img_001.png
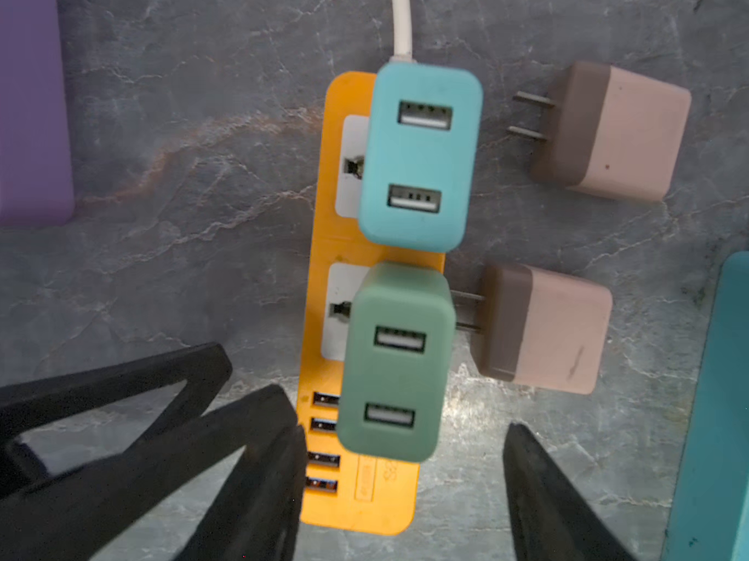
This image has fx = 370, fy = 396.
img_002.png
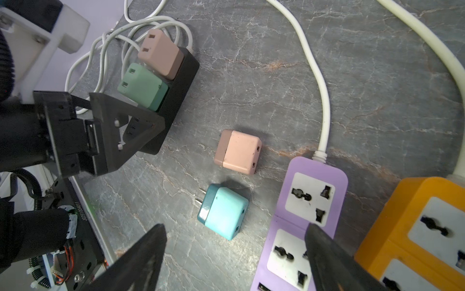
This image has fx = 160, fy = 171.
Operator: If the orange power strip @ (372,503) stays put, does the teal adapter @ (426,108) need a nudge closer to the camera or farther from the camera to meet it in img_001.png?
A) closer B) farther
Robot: B)
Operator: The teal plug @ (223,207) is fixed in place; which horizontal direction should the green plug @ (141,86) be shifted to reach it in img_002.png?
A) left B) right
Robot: B)
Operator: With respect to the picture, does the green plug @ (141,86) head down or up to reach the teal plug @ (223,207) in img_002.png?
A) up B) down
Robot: B)
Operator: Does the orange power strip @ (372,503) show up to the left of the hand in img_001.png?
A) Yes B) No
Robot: A)
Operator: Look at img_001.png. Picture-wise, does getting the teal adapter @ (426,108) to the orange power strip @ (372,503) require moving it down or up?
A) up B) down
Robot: B)
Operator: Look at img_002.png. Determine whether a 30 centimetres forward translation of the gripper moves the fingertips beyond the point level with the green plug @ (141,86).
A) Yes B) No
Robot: A)
